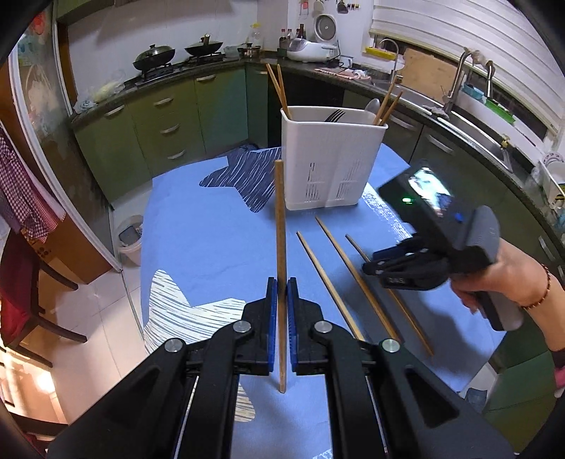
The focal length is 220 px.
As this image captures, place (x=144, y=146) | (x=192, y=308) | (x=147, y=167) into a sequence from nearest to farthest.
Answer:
(x=192, y=308)
(x=144, y=146)
(x=147, y=167)

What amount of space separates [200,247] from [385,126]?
32.2 centimetres

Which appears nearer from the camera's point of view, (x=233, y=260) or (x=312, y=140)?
(x=312, y=140)

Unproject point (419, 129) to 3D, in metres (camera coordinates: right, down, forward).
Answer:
(0.538, -0.396, 0.651)

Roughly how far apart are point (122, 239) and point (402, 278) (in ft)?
4.253

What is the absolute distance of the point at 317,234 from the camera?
1.090ft

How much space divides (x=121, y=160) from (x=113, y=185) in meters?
0.215

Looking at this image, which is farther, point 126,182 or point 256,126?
point 256,126

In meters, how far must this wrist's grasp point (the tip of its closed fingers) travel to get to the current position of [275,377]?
0.149

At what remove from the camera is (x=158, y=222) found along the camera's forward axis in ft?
1.120

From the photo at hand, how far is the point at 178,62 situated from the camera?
4.243ft

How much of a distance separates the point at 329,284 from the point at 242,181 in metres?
0.255

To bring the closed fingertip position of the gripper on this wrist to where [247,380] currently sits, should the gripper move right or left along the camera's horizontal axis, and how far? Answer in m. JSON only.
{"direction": "left", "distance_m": 0.037}

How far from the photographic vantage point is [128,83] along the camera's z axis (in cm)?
109.2

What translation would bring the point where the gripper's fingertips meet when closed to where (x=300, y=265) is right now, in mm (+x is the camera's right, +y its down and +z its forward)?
(27, 12, 167)

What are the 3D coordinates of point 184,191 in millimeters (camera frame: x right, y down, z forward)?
(-190, -79, 392)

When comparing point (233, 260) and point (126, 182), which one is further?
point (126, 182)

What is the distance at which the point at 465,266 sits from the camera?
5.02 inches

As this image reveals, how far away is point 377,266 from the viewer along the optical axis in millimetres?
239

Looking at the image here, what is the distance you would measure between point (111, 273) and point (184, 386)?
1.401 m

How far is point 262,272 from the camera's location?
0.950 feet

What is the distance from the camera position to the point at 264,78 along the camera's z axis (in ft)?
3.886

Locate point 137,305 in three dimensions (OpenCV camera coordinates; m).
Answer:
(-0.759, 0.393, 0.916)

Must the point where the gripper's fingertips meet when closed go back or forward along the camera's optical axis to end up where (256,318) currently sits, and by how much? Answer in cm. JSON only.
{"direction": "back", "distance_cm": 4.9}

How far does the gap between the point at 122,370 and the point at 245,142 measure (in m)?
1.906

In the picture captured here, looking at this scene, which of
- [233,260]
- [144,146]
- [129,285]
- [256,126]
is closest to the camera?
[233,260]

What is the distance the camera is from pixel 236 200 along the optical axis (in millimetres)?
376
